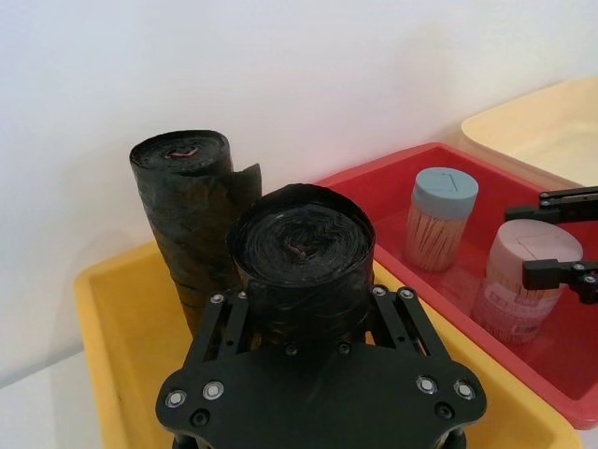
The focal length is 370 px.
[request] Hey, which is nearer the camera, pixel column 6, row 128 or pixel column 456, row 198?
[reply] Pixel column 6, row 128.
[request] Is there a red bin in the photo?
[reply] Yes, there is a red bin on the right side.
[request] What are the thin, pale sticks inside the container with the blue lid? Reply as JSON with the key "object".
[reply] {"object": "toothpicks"}
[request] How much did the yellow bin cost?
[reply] I can't tell from the photo what the yellow bin cost.
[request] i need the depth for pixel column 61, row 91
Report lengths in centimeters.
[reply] About 21 centimeters.
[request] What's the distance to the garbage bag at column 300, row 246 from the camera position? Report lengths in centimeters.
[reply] About 12 centimeters.
